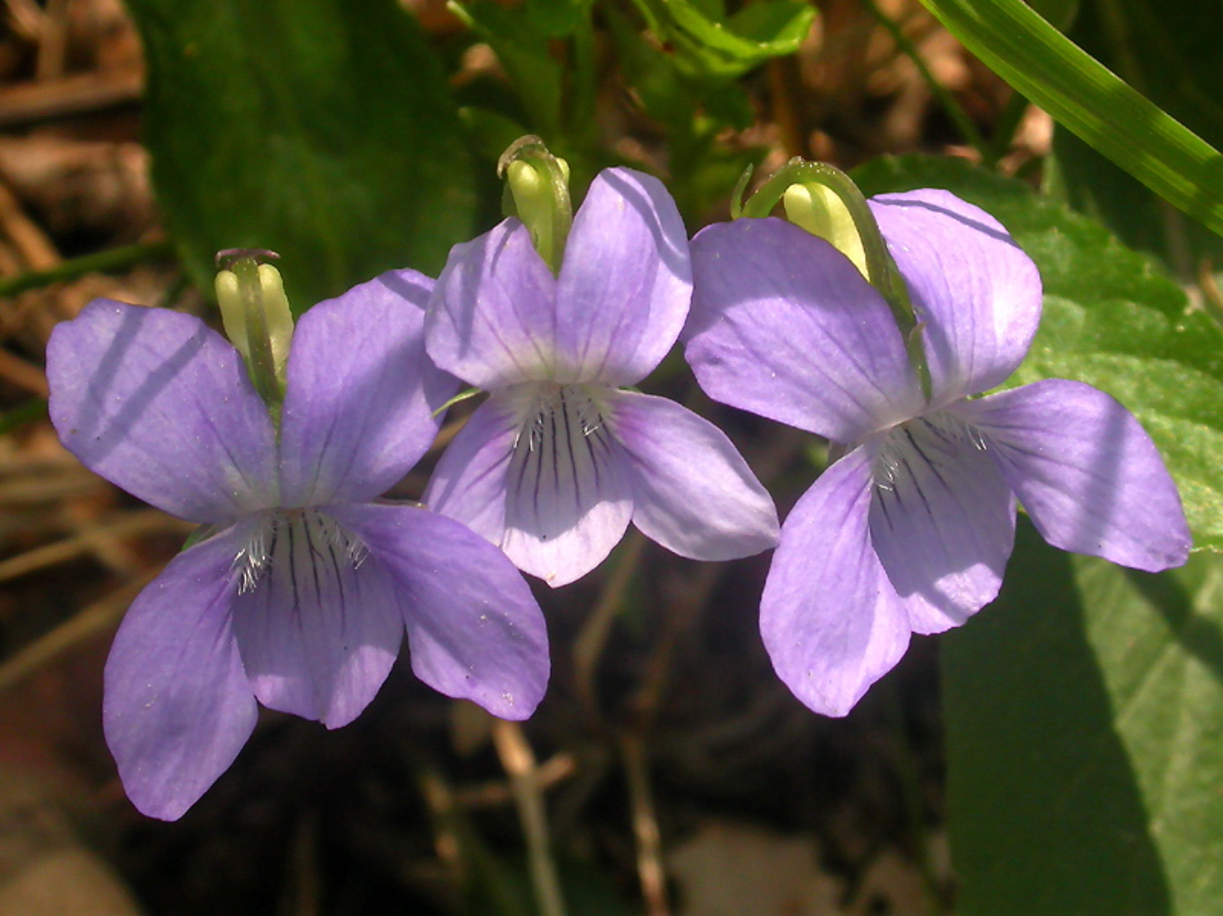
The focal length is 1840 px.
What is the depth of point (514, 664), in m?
0.082
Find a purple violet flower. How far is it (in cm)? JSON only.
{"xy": [282, 532], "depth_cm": 8.8}
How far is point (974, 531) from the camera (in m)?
0.087
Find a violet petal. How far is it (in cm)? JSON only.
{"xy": [179, 682], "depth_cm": 8.3}
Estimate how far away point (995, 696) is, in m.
0.105
